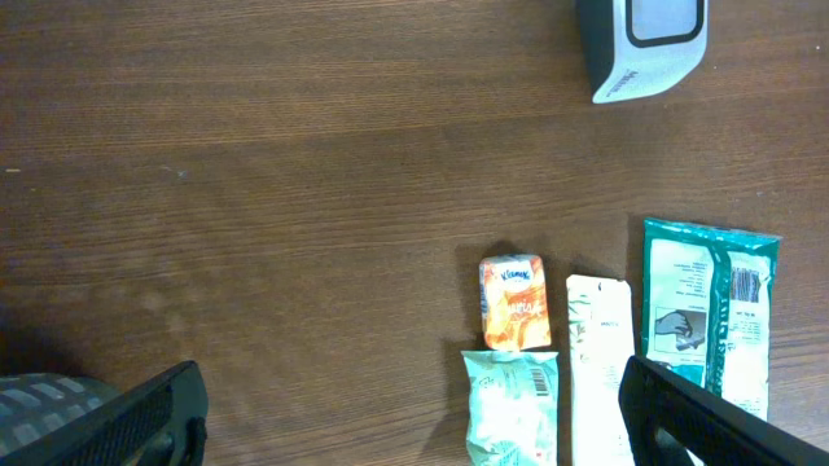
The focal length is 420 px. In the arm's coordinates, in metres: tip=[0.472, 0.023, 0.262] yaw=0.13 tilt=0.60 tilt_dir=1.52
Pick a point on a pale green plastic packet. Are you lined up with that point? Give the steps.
Pale green plastic packet: at (513, 377)
Where the gripper would land, going straight down: (375, 314)
Error right in the image: about 0.113 m
Error up in the image: about -0.049 m
Image right, in the arm's axes = (cos(yaw), sin(yaw)) = (cos(0.13), sin(0.13)) = (0.992, 0.130)
Image up, in the arm's axes = (-sin(yaw), cos(yaw)) = (-0.130, 0.992)
Move = error right * image right + error up * image up = 0.113 * (0.992, 0.130) + (-0.049) * (-0.130, 0.992) = (0.118, -0.034) m
New position = tip + move = (0.472, 0.023) + (0.118, -0.034) = (0.590, -0.011) m
Distance to move = sqrt(0.118^2 + (-0.034)^2) = 0.123 m
Lined up (within 0.02 m)? 0.123 >= 0.02, so no
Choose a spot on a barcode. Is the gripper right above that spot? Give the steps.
Barcode: at (744, 277)
Where the gripper would land, going straight down: (375, 314)
Error right in the image: about 0.345 m
Error up in the image: about 0.037 m
Image right, in the arm's axes = (cos(yaw), sin(yaw)) = (cos(0.13), sin(0.13)) = (0.992, 0.130)
Image up, in the arm's axes = (-sin(yaw), cos(yaw)) = (-0.130, 0.992)
Move = error right * image right + error up * image up = 0.345 * (0.992, 0.130) + 0.037 * (-0.130, 0.992) = (0.337, 0.082) m
New position = tip + move = (0.472, 0.023) + (0.337, 0.082) = (0.809, 0.105) m
Distance to move = sqrt(0.337^2 + 0.082^2) = 0.347 m
Lined up (within 0.02 m)? 0.347 >= 0.02, so no
